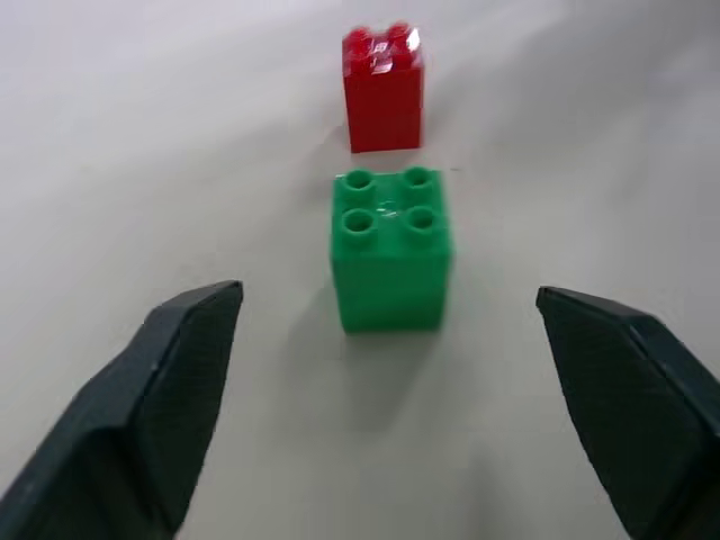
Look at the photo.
Depth reading at the spot at 362,48? Roughly is fine.
188 millimeters

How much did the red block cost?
Can't tell from the photo.

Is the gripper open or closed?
It's open.

Find the distance between the red cube located at 383,91 and the camera. Roughly is fine.
186 millimeters

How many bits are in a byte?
Eight bits.

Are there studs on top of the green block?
Yes, there are.

